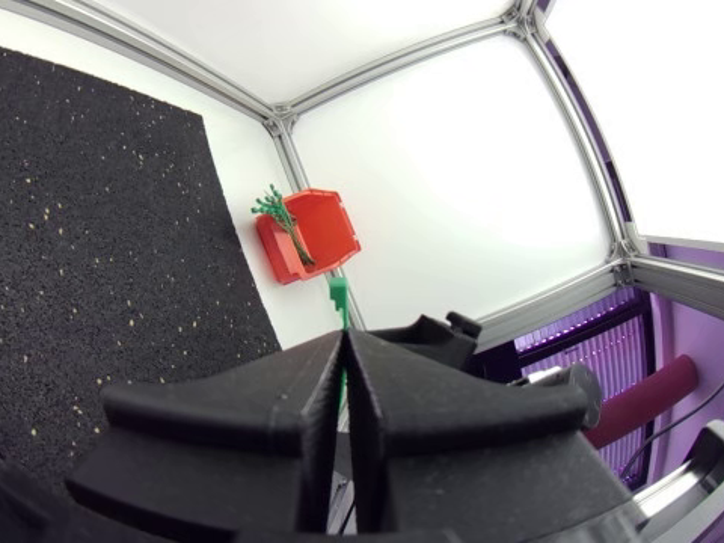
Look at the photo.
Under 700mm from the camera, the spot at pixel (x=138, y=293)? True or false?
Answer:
true
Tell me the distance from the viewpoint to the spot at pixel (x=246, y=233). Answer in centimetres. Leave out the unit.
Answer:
56.2
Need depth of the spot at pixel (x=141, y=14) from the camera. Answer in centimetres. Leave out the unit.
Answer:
31.9
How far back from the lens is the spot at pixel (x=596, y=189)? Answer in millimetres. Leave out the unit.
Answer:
728
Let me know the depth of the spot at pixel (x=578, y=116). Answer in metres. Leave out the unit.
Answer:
0.689
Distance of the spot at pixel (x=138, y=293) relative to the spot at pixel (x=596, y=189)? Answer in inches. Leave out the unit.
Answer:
38.5
